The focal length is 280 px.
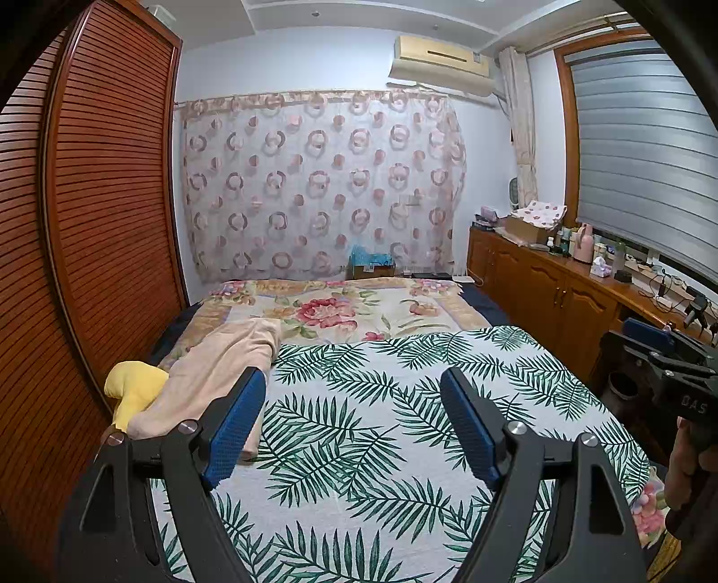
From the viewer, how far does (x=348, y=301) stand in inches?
52.23

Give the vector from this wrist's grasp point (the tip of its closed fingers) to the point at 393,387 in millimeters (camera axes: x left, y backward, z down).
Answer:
(-63, -267, 93)

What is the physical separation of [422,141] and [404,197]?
488 mm

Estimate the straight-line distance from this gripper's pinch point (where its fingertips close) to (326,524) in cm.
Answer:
19.9

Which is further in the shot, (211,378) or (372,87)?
(372,87)

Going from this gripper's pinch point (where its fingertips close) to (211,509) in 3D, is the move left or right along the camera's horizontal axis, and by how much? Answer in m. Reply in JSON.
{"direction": "left", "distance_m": 0.034}

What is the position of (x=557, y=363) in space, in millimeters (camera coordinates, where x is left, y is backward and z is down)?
(-394, -416, 119)

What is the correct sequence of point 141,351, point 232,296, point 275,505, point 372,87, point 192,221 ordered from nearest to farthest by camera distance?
point 275,505
point 141,351
point 232,296
point 372,87
point 192,221

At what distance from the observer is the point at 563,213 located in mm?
1439

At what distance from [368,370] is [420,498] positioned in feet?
0.755

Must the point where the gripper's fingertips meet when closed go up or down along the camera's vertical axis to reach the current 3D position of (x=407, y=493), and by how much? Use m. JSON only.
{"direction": "down", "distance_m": 0.168}

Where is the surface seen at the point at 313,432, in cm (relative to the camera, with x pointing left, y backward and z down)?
(4.9, -32.0, 16.5)

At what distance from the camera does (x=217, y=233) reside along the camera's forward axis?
1978mm

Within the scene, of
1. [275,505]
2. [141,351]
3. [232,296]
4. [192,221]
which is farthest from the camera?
[192,221]

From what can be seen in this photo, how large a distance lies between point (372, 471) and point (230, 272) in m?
2.151

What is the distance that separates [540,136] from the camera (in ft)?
4.920

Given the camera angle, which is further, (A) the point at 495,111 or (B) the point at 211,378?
(A) the point at 495,111

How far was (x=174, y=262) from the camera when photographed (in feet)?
3.598

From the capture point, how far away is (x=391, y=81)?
1.650 metres

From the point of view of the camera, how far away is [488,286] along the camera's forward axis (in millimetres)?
1992

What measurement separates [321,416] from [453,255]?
2.182 meters

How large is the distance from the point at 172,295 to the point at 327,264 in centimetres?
130.4

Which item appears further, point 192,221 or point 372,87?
point 192,221

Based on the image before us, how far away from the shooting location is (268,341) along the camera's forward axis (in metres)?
0.441

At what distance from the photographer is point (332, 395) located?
0.382 metres

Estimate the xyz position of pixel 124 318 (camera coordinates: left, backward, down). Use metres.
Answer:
(0.778, -0.707, 0.057)

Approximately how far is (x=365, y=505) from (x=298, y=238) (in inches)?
79.87
